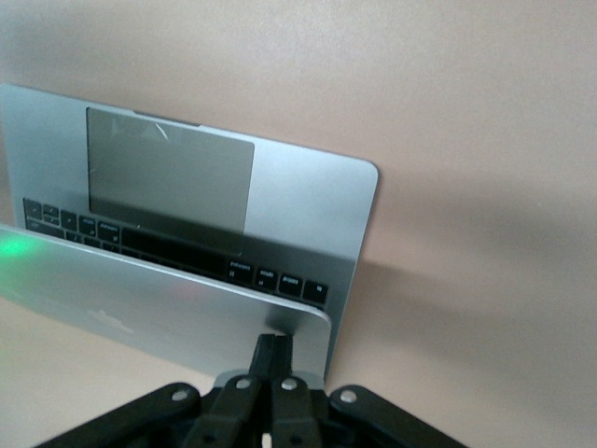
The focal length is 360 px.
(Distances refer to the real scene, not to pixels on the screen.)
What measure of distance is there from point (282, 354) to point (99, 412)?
14.01 inches

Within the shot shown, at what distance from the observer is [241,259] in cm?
27.1

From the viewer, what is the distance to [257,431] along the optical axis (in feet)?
0.389

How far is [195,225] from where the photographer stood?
0.272 m

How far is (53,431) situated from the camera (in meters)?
0.416

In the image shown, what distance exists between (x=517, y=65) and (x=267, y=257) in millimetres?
195

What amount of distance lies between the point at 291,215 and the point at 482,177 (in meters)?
0.124

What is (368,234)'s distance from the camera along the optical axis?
0.249 meters

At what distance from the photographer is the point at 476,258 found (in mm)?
237

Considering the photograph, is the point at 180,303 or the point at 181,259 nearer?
the point at 180,303

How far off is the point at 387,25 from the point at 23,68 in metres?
0.273

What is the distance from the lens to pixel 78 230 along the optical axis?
0.302 m

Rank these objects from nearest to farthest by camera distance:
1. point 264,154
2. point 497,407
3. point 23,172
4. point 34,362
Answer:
point 264,154
point 497,407
point 23,172
point 34,362

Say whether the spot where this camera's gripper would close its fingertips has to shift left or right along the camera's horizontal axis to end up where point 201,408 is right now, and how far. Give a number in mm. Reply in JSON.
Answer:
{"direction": "left", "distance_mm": 20}

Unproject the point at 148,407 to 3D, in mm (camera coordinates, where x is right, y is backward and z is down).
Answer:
(-44, -103, 52)

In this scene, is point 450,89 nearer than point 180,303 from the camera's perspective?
No

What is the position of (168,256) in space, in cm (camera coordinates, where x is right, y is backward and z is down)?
(-10.6, -28.7, 2.4)

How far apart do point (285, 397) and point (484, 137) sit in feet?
0.614

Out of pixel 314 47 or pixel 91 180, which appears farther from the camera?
pixel 91 180

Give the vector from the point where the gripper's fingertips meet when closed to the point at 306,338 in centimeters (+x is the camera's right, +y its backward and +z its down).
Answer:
(1.3, -0.6, -0.7)

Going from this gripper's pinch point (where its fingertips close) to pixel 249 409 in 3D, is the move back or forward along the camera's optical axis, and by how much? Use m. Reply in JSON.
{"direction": "back", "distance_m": 0.059}

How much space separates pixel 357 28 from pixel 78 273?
0.695 feet

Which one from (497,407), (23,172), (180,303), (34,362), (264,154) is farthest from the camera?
(34,362)

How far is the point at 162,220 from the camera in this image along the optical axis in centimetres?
27.8

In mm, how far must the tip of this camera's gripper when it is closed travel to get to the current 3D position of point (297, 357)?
18

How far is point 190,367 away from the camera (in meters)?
0.210

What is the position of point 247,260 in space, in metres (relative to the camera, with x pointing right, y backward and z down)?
(-0.040, -0.271, 0.026)
